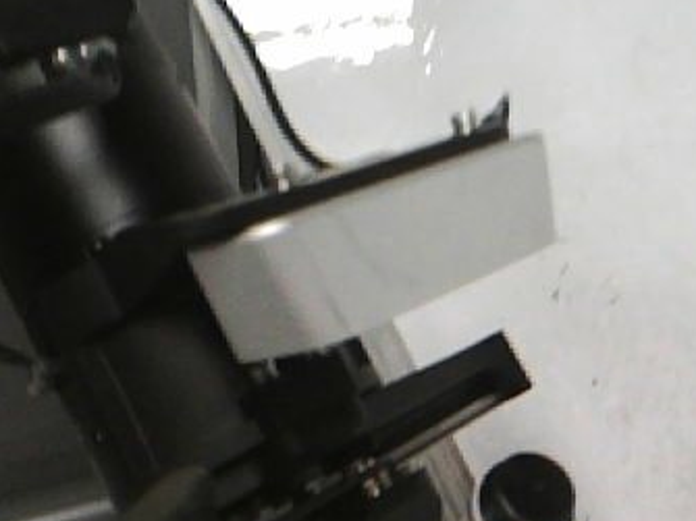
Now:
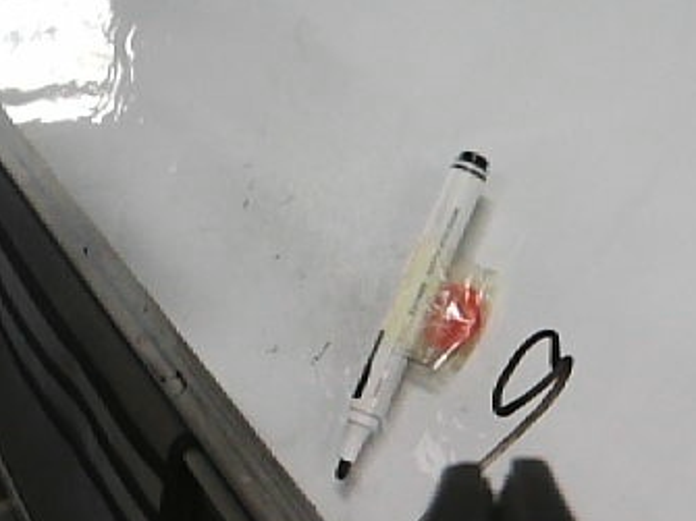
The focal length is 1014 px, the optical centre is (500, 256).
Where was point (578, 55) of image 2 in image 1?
out of view
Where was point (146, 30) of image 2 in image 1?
[447, 38]
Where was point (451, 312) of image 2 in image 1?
out of view
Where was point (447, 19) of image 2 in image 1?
out of view
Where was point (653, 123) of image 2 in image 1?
out of view
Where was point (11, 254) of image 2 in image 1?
hidden
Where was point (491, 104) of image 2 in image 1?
out of view
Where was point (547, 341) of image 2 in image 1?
out of view
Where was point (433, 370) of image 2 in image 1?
out of view
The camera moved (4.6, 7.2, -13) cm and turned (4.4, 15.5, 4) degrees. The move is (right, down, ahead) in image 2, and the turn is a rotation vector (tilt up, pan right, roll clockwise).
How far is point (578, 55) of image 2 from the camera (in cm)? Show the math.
Match in image 1: out of view, so can't triangulate
Depth ≈ 44.9 cm
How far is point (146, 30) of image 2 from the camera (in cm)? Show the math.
Match in image 1: (447, 38)
Lens distortion: small
Corrected for the turn = (447, 38) rotated by (-4.4, -15.5, -4) degrees = (150, 123)
Shift in y = 123 - 30 = 93 px
Pixels from centre = 123 - 256 = -133 px
Depth = (focal length * move down - pixels from centre * move ahead) / shift = (1014 * 7.2 - (-133) * (-13)) / 93 = (7300.8 - 1729) / 93 = 5571.8 / 93 = 59.9 cm
